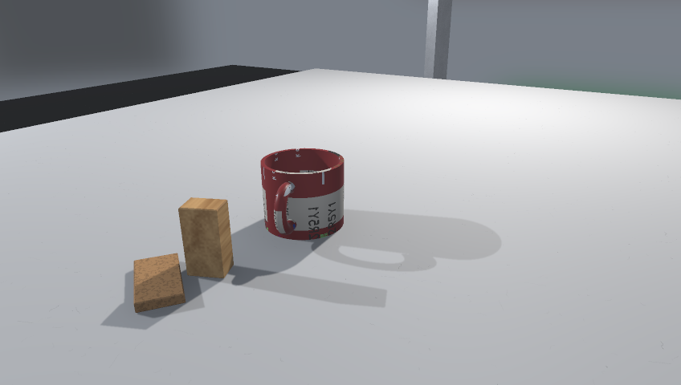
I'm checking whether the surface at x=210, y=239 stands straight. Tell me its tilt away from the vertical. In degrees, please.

About 0 degrees

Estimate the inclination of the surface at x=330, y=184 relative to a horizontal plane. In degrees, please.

About 90 degrees

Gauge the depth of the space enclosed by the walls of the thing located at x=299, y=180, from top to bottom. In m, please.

About 0.06 metres

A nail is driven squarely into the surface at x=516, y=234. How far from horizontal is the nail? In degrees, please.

About 90 degrees

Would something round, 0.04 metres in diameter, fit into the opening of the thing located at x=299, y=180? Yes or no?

Yes

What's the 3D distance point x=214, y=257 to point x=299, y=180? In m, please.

About 0.09 metres

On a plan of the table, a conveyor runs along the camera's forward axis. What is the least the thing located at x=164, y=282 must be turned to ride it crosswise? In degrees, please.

About 69 degrees

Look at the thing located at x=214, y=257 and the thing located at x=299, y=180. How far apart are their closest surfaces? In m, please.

About 0.04 metres

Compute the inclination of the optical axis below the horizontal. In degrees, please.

About 22 degrees

